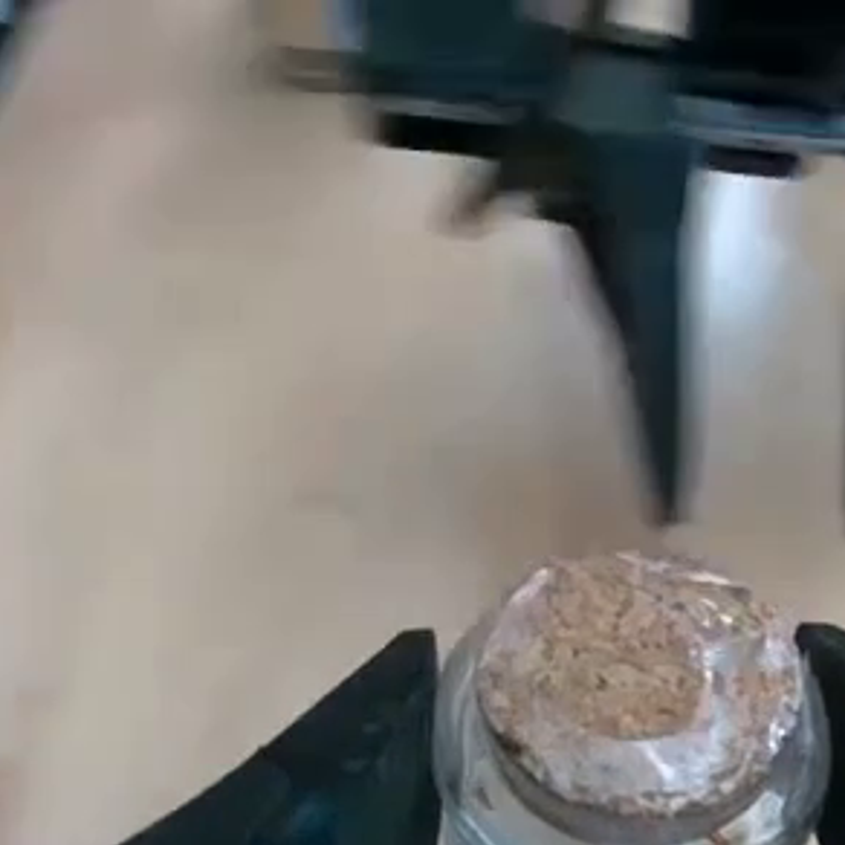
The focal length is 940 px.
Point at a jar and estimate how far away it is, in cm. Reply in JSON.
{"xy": [629, 722], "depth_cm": 8.9}
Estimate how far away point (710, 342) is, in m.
0.262
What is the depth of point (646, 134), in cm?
16.0
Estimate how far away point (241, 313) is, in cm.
26.6
